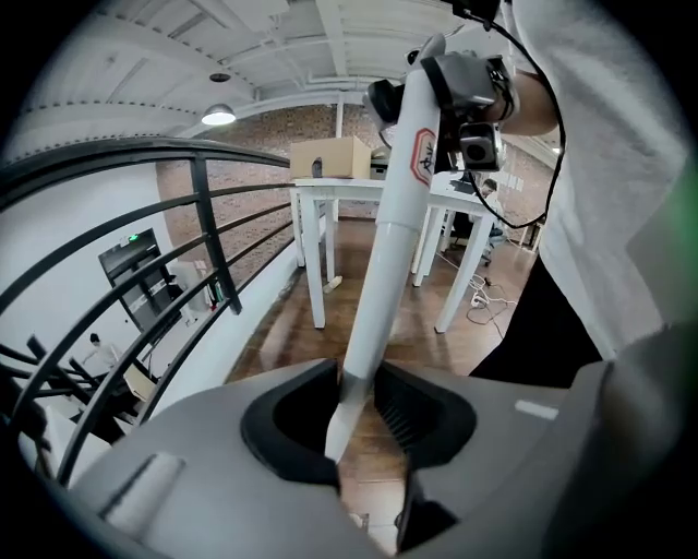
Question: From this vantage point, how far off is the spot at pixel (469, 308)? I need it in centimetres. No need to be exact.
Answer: 114

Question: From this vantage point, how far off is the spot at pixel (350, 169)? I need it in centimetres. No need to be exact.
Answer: 48

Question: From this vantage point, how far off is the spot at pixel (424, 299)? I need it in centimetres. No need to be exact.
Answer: 123

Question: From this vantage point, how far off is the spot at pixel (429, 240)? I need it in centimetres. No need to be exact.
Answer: 118

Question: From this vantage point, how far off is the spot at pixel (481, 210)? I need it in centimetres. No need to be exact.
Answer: 56

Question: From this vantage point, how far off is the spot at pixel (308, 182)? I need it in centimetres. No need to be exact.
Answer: 52

